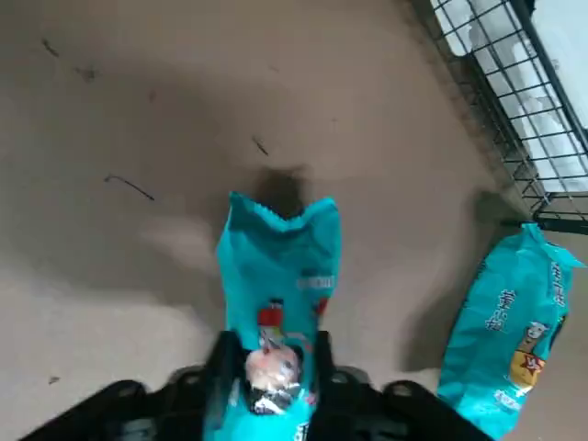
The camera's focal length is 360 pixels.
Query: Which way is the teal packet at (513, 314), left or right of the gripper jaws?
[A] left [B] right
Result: B
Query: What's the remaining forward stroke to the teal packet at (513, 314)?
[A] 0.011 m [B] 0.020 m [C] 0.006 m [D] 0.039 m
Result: D
